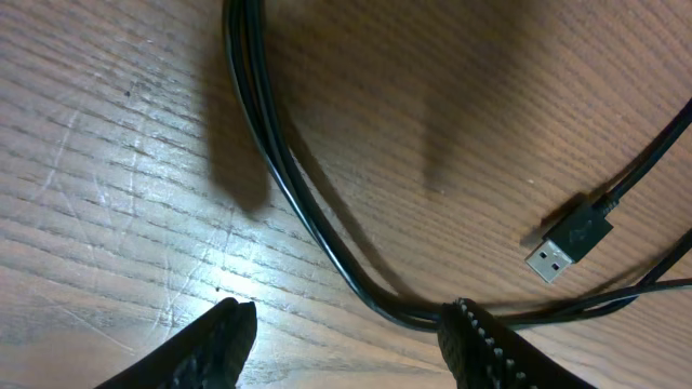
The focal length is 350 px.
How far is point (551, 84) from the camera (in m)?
0.12
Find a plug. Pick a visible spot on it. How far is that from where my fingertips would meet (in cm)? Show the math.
Where the fingertips would meet: pixel (344, 319), depth ≈ 9.5 cm
Plug: pixel (575, 236), depth ≈ 13.5 cm
Forward = object depth − fingertip depth = 13.5 − 9.5 = 4.0 cm
Right of the fingertips ≈ 8.9 cm
Down from the fingertips ≈ -1.8 cm
Total distance = √(forward² + right² + down²) = √(4.0² + 8.9² + (-1.8)²) = 9.9 cm
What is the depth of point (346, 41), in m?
0.10
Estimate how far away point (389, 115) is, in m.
0.11
